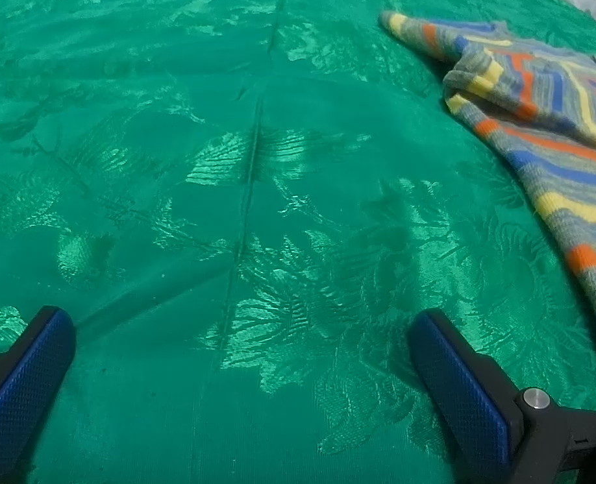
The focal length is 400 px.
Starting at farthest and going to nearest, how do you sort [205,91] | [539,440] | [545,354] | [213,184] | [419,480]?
[205,91], [213,184], [545,354], [419,480], [539,440]

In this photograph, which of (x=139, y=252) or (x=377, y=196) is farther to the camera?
(x=377, y=196)

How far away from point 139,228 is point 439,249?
0.10 meters

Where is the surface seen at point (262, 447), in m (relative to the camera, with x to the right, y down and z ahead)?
(-0.006, 0.046, 0.082)

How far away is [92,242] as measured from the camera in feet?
0.36

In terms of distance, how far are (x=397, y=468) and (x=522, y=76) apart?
0.717 ft

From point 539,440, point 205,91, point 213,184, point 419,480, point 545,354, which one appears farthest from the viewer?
point 205,91

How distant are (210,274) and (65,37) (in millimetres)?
226

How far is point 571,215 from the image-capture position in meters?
0.13

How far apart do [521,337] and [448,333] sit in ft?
0.12

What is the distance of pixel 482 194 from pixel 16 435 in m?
0.17

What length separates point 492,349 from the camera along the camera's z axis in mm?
104

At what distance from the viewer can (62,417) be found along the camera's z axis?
0.08m

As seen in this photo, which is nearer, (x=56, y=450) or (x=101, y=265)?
(x=56, y=450)

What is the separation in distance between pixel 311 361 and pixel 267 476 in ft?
0.10

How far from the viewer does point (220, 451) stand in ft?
0.26

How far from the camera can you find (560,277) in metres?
0.12

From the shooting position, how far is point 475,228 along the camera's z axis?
5.33 inches

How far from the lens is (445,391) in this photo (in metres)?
0.09

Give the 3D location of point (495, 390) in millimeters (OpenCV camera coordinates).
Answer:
(42, 31, 72)

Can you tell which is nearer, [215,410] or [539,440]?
[539,440]

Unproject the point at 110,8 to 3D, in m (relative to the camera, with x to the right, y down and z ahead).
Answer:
(-0.149, -0.190, 0.259)

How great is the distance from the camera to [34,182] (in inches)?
4.86
